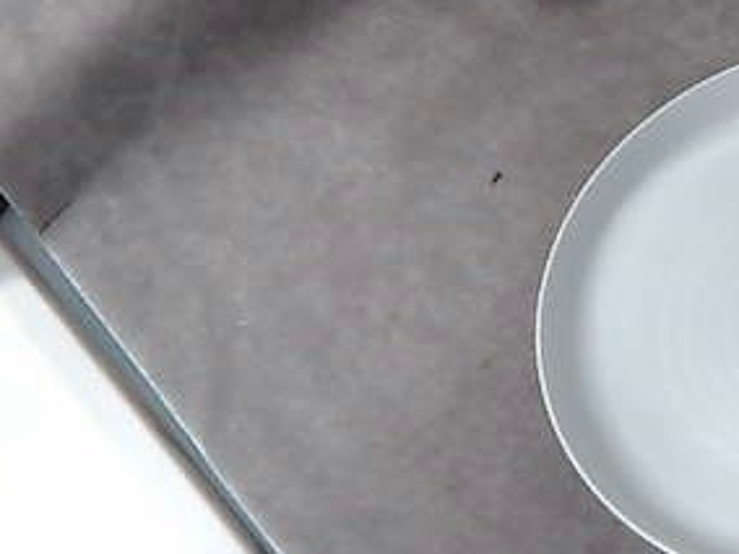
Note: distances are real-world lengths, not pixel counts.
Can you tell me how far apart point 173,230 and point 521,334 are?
6.86 inches

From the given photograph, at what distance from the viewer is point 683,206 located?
1.298 feet

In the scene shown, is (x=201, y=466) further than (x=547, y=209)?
Yes

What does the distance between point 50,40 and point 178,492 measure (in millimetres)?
266

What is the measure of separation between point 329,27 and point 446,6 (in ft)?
0.184

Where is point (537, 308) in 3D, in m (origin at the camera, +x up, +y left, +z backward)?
(-0.010, -0.056, -0.391)

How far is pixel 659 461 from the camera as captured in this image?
0.359 metres

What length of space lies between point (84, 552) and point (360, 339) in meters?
0.133

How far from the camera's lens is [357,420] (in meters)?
0.426

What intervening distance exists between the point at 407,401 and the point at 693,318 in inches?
4.22

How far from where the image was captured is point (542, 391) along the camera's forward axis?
37.4 cm

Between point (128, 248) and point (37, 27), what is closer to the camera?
point (128, 248)

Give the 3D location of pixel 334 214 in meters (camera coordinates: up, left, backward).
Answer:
(0.025, 0.014, -0.475)

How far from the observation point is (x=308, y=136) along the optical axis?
1.644 ft

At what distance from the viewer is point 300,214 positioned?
1.587ft

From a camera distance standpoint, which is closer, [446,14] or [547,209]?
[547,209]

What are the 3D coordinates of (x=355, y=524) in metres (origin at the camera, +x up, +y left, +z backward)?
(-0.086, 0.005, -0.406)

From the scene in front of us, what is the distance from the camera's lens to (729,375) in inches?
14.23

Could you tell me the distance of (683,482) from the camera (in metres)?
0.353

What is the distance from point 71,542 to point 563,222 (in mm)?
225

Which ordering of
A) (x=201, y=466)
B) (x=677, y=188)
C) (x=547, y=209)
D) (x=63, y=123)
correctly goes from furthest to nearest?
1. (x=63, y=123)
2. (x=201, y=466)
3. (x=547, y=209)
4. (x=677, y=188)

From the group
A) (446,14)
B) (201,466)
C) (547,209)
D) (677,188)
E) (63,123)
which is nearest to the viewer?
(677,188)

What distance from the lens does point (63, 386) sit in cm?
50.1
